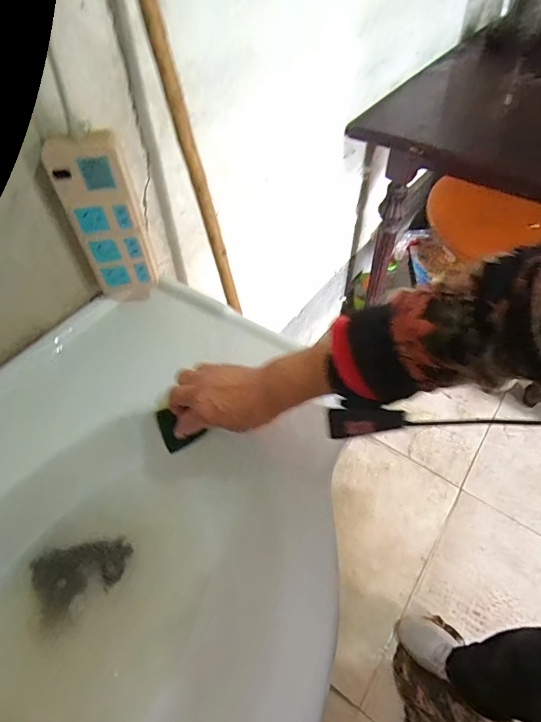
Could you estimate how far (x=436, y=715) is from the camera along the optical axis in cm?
90.9

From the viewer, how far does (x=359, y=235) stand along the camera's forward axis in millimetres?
1412

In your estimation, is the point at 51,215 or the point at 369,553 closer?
the point at 51,215

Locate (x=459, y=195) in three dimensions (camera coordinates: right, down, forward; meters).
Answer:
(0.646, -0.563, 1.426)

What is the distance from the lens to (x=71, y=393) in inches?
20.54

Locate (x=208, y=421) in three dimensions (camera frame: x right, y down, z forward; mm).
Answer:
(-65, 63, 436)

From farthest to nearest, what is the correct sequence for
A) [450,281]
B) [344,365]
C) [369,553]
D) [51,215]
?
[369,553], [51,215], [344,365], [450,281]

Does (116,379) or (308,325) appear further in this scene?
(308,325)

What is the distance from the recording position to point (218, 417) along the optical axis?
1.411 feet

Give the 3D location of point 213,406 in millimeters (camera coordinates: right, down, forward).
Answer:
(-58, 46, 427)

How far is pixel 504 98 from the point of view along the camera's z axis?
1245 mm

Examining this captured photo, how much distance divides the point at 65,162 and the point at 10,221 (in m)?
0.095

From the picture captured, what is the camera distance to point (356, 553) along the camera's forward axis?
3.665 ft

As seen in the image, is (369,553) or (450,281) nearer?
(450,281)

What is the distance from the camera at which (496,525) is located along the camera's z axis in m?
1.174

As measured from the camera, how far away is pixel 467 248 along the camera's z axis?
5.214 ft

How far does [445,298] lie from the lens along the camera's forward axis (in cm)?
29.2

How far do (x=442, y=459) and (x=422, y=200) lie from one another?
115.6 centimetres

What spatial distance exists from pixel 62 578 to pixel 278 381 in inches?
14.23

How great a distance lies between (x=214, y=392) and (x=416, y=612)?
0.946 metres

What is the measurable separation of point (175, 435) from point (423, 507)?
979 mm

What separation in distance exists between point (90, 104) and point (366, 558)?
1.134 metres

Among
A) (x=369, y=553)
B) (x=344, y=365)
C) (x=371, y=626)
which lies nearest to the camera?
(x=344, y=365)
